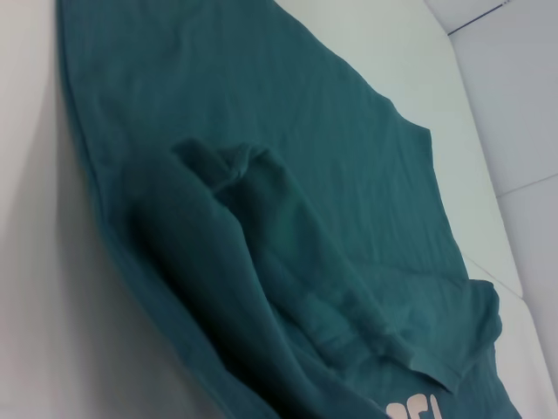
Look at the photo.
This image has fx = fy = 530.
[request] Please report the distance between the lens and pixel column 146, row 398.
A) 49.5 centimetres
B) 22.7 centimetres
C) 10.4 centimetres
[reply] B)
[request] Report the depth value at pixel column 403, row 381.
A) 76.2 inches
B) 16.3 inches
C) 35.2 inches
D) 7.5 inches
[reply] B)
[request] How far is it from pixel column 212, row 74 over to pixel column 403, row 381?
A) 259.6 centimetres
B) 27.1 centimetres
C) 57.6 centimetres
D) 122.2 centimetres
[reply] B)
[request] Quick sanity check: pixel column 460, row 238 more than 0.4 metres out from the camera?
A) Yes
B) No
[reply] A)
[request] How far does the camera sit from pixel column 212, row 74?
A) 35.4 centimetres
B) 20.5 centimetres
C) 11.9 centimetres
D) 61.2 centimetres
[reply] A)
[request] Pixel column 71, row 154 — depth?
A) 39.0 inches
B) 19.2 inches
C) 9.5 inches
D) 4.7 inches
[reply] C)
